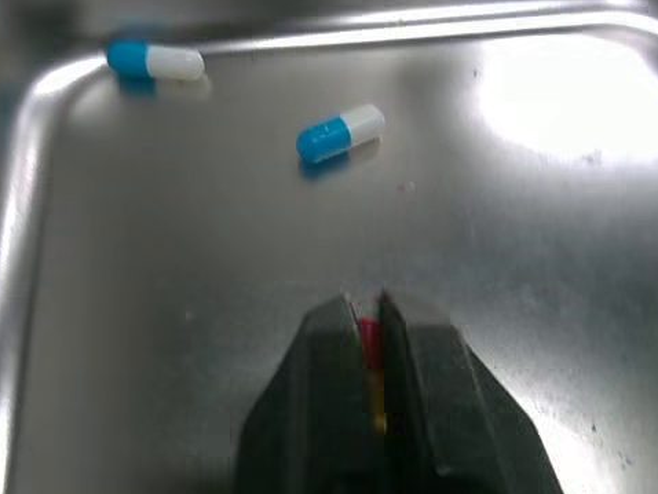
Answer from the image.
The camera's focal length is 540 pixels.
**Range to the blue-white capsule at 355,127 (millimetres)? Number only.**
117

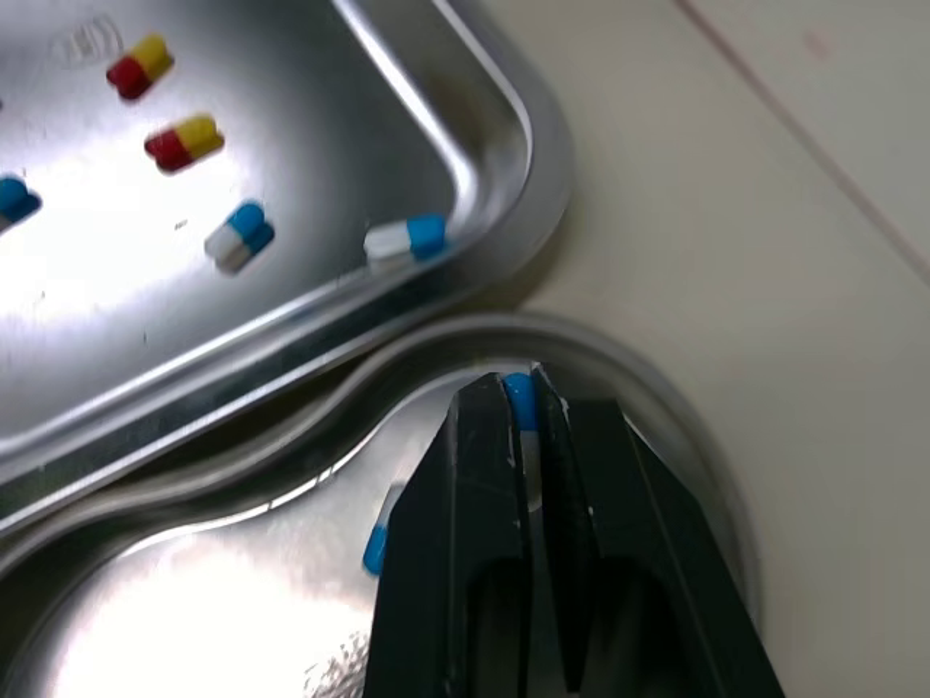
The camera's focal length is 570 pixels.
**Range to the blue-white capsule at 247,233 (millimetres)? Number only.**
160

